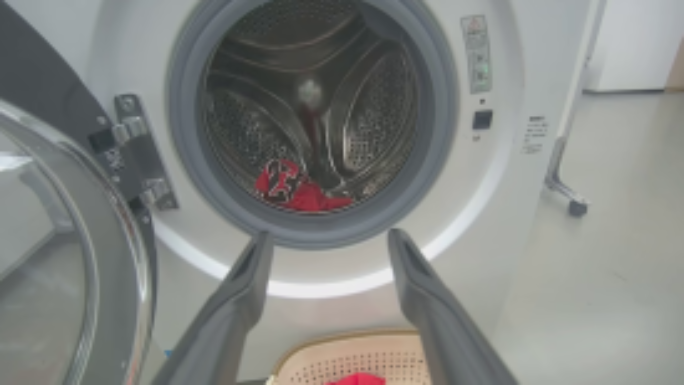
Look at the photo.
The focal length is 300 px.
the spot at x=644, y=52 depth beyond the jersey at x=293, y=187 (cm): 171
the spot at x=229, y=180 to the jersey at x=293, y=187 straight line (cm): 10
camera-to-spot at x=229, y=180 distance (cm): 36
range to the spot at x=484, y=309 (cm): 47
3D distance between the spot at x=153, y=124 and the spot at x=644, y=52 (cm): 322
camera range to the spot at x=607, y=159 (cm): 137
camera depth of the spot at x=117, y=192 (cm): 17
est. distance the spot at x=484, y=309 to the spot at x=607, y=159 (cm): 138
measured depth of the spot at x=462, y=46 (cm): 30
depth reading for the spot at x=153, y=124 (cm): 29
